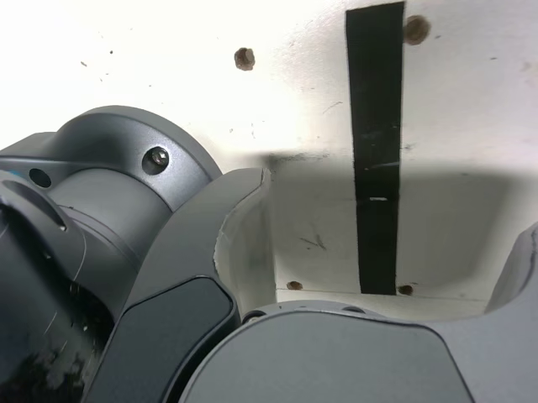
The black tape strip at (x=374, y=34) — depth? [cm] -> 11.8
